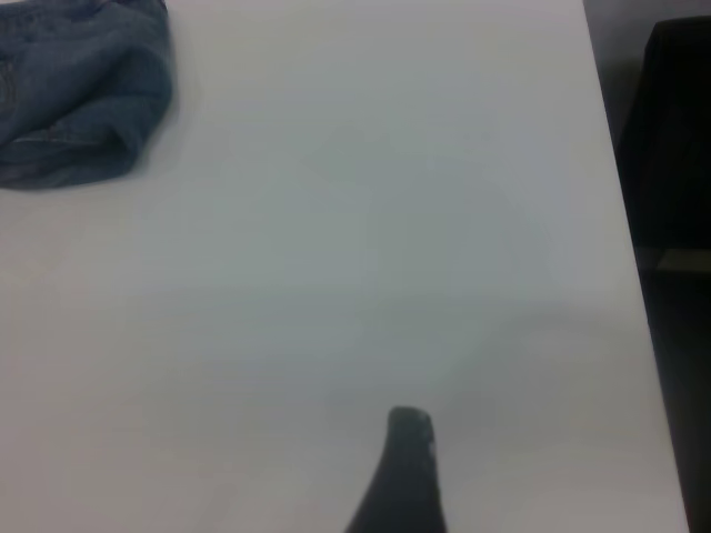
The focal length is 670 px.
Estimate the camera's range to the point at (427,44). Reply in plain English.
Around 60.8 cm.
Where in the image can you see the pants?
(78,93)
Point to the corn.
I can't find the corn in this picture.
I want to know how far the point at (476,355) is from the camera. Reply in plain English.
It's about 44.1 cm away.
